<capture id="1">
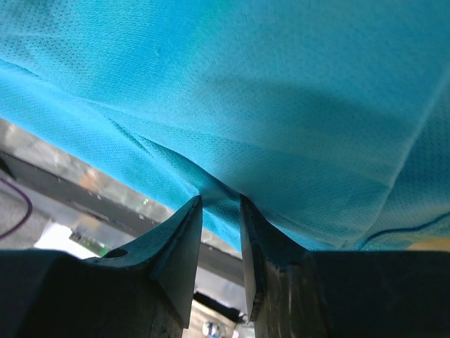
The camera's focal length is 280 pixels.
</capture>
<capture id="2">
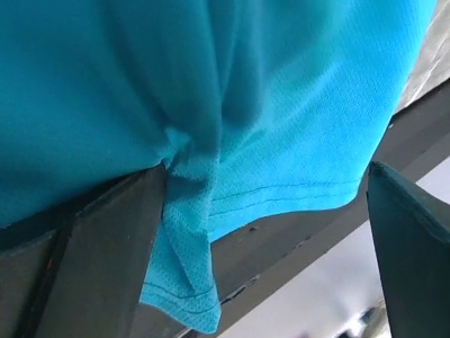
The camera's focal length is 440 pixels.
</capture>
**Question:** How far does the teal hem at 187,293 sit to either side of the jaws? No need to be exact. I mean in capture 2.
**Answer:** 0.03 meters left to line up with the teal hem at 187,293.

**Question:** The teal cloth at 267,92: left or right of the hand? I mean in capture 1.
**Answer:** The answer is right.

